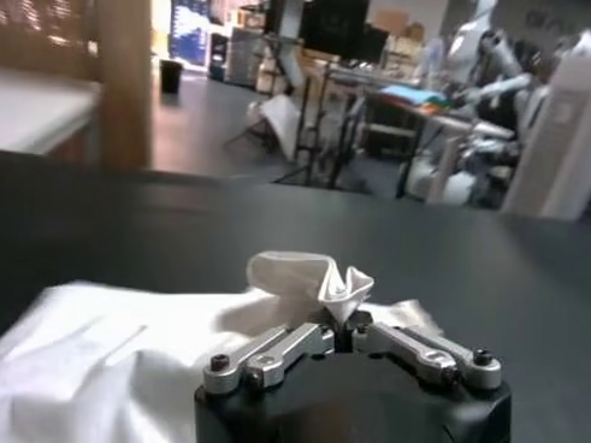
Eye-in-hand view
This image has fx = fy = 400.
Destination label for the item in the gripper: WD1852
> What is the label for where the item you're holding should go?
The item should go to the place labelled WD1852.
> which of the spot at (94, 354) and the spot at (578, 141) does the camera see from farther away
the spot at (578, 141)
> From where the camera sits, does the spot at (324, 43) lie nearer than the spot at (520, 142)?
no
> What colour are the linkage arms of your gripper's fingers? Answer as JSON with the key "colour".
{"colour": "silver"}
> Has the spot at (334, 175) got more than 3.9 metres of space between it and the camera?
no
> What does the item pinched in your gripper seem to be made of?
It seems to be made of thin, soft fabric.
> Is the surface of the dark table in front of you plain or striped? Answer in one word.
Plain
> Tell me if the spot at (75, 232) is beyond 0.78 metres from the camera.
no
